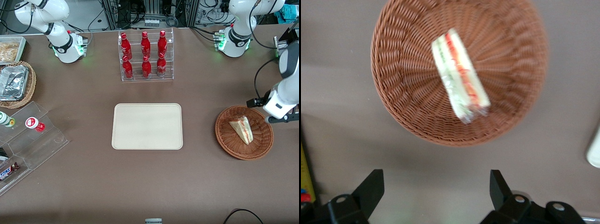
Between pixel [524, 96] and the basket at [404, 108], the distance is 23.0 cm.
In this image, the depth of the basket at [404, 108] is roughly 36.0 cm.
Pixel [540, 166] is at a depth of 43.1 cm.
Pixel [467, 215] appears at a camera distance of 50.4 cm.
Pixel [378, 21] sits 28.4 cm from the camera.
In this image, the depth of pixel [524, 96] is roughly 32.6 cm.
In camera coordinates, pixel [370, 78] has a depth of 37.4 cm.
